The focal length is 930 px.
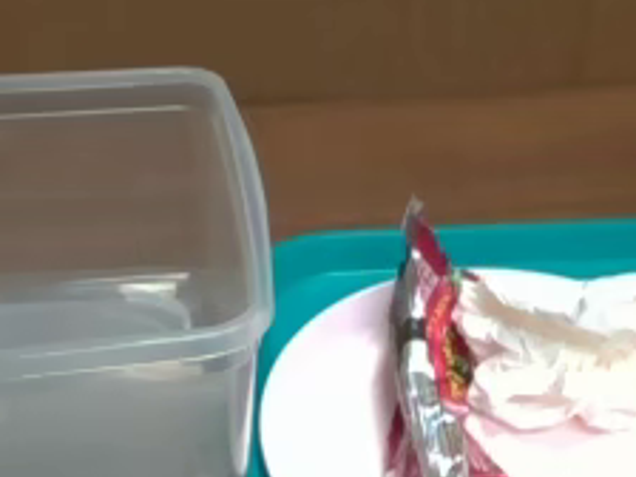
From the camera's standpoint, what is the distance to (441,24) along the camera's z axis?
2.021 feet

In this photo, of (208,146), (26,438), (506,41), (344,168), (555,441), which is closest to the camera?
(26,438)

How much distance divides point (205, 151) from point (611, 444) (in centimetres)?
19.3

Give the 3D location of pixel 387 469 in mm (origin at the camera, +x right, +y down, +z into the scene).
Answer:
(24, 82, 326)

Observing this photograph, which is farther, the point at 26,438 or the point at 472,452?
the point at 472,452

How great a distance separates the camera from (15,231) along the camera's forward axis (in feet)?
1.334

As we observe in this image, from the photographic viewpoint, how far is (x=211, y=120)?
0.362 meters

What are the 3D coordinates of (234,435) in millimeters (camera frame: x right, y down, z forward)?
(-23, 55, 259)

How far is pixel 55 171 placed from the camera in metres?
0.392

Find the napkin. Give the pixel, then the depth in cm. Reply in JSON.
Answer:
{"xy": [614, 344], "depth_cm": 34.4}

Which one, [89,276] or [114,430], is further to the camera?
[89,276]

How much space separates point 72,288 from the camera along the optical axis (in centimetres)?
42.1

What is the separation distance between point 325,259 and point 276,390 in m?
0.109

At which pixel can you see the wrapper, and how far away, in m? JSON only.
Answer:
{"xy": [432, 410], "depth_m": 0.306}

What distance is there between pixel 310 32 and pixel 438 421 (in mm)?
362

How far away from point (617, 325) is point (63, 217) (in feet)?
0.771

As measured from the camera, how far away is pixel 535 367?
0.354 meters

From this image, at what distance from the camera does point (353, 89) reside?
2.068 ft

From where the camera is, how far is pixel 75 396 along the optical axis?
0.764 ft
